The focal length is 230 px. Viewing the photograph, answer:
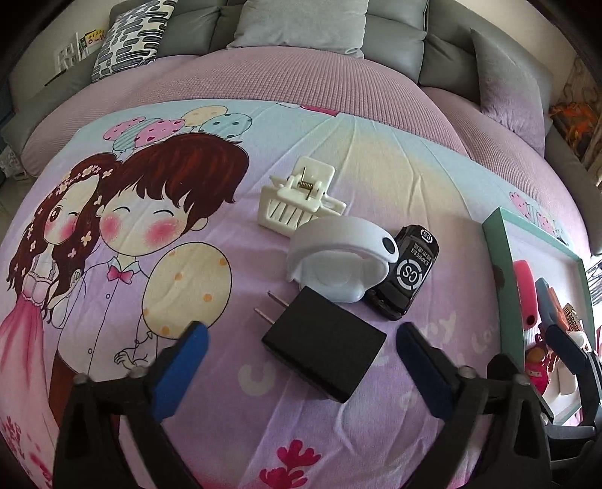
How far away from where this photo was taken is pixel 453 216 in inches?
7.18

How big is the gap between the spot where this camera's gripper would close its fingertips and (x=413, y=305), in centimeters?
7.8

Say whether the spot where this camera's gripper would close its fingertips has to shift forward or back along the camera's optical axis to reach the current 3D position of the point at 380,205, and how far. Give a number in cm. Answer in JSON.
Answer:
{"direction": "forward", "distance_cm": 4.5}

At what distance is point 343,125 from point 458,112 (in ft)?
1.613

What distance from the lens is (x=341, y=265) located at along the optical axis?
0.129 m

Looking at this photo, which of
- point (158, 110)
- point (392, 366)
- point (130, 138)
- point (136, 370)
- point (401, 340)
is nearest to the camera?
point (136, 370)

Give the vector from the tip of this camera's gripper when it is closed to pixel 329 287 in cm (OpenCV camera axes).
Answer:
(1.7, -1.9, 0.1)

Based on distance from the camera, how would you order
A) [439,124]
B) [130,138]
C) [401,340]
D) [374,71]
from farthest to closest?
[374,71], [439,124], [130,138], [401,340]

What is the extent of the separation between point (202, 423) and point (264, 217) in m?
0.132

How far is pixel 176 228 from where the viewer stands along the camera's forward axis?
0.148 meters

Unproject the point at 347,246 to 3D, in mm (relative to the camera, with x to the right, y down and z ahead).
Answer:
(22, -6, 107)

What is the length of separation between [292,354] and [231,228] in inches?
3.67

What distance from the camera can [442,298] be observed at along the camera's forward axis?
0.145 meters

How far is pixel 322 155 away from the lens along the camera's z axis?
0.644 feet

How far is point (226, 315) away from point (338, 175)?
141 millimetres

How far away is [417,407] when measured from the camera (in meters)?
0.110

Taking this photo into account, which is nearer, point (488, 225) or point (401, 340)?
point (401, 340)

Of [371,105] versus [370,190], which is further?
[371,105]

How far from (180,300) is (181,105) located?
0.282 metres

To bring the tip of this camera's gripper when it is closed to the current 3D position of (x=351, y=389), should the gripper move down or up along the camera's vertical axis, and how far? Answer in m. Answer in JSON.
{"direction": "down", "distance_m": 0.025}

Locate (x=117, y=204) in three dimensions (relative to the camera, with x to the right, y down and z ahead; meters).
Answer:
(-0.158, -0.048, 0.150)

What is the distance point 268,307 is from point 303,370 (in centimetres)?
4.6

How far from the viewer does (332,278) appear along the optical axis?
13.1 centimetres

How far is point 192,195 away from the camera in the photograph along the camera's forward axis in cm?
16.1

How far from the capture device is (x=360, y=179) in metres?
0.186

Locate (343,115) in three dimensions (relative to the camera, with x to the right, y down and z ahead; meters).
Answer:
(0.055, -0.184, 0.251)
